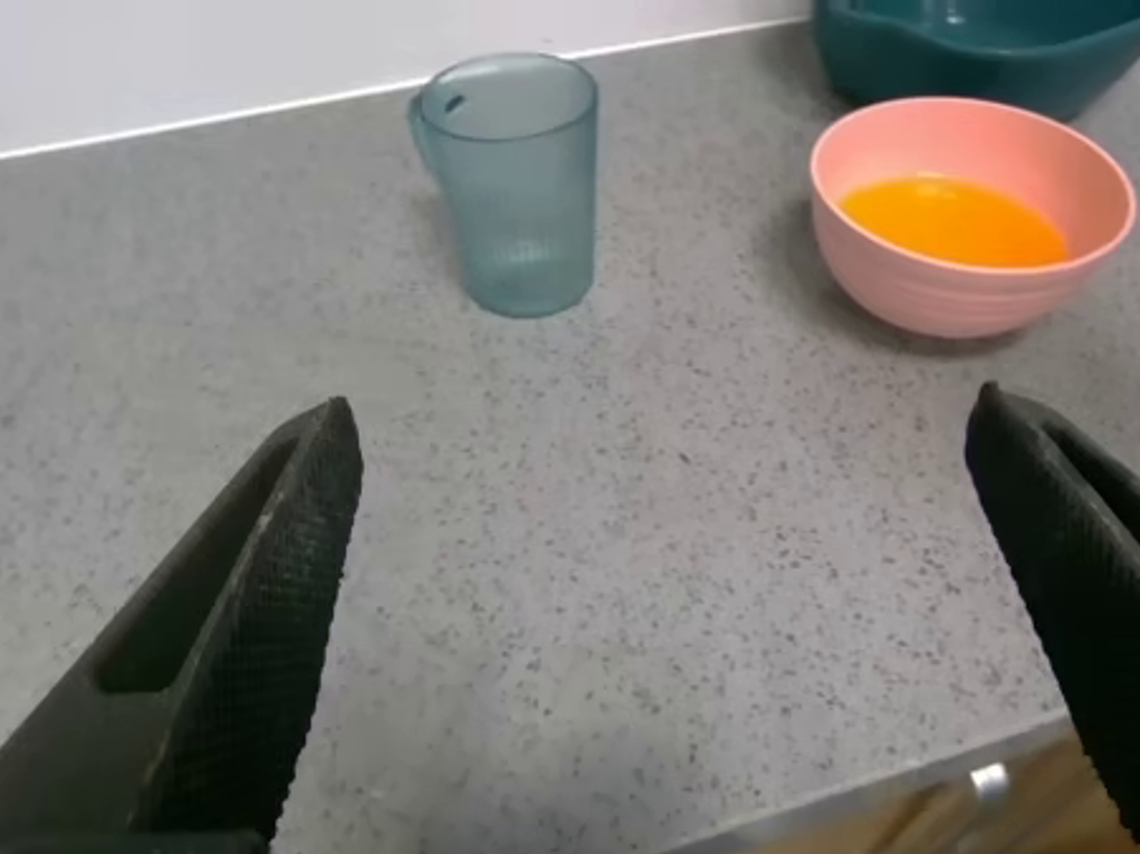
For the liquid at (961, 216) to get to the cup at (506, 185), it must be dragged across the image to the left.
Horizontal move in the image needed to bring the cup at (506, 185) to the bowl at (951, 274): right.
